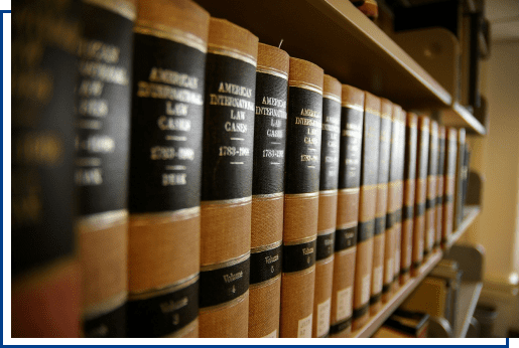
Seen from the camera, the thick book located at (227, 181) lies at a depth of 21 cm.
